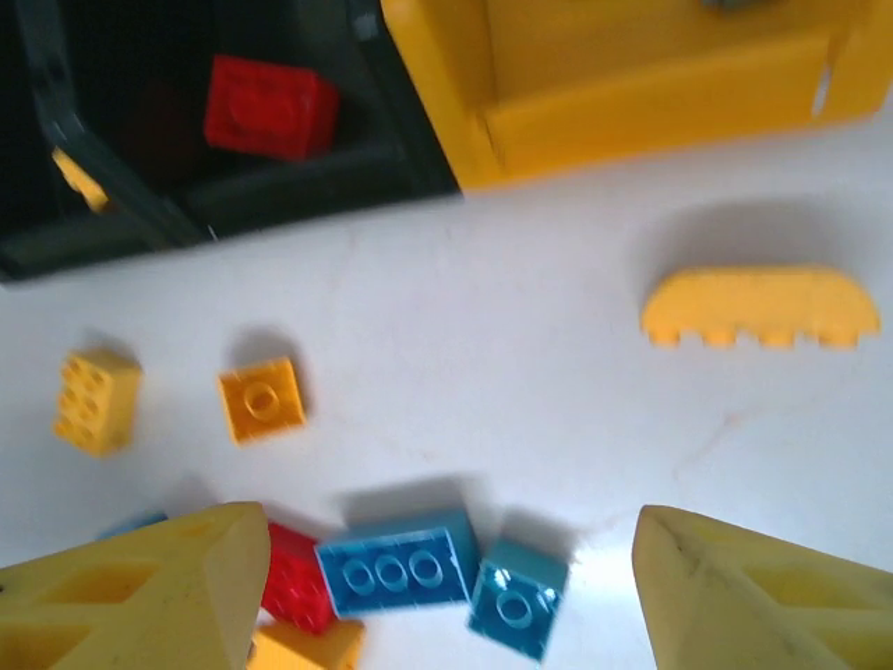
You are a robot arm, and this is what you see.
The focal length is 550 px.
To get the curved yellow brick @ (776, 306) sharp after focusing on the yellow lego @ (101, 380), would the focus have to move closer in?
Yes.

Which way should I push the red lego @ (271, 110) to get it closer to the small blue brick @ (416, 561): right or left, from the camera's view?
Right.

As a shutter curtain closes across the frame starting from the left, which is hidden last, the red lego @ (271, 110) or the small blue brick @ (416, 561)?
The small blue brick.

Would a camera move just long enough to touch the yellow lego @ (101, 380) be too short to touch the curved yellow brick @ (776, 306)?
No.

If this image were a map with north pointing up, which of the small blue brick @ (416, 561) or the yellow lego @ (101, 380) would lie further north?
The yellow lego.

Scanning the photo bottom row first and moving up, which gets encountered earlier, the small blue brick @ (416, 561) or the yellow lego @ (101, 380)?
The small blue brick.

